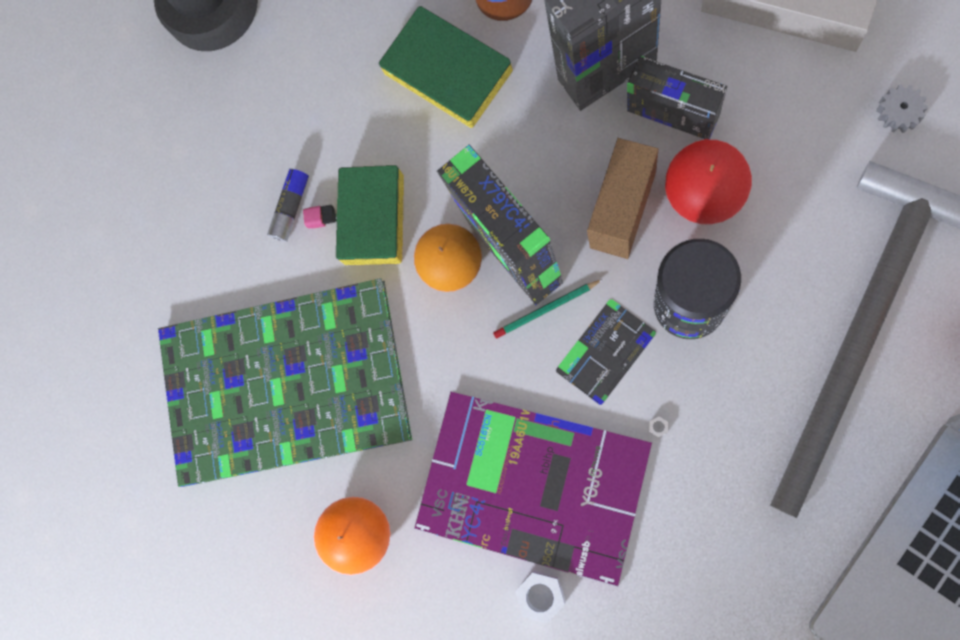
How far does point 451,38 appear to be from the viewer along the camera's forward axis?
935 millimetres

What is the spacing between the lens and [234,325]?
3.055 feet

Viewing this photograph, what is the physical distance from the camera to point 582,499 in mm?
858

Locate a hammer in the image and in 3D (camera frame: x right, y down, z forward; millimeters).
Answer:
[865,320], at (335, 0, 832)

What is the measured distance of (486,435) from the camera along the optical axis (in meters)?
0.880

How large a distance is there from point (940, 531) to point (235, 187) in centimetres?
72.6

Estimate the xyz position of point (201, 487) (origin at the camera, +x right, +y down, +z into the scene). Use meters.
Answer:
(-0.268, 0.161, 0.923)

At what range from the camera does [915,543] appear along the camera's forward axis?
80.8 centimetres

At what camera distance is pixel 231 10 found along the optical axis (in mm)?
964

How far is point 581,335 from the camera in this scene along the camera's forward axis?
0.891m

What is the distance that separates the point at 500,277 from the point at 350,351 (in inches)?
6.26

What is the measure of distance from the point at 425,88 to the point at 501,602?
0.489 m

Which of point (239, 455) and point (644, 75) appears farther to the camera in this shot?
point (239, 455)

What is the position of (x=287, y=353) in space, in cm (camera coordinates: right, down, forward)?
(-18.5, 3.2, 91.8)

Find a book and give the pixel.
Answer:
[534,487]

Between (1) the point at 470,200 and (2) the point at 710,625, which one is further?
(2) the point at 710,625

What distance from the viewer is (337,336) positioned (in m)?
0.914

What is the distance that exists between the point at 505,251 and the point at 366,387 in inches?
9.42

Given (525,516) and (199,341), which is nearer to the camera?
(525,516)
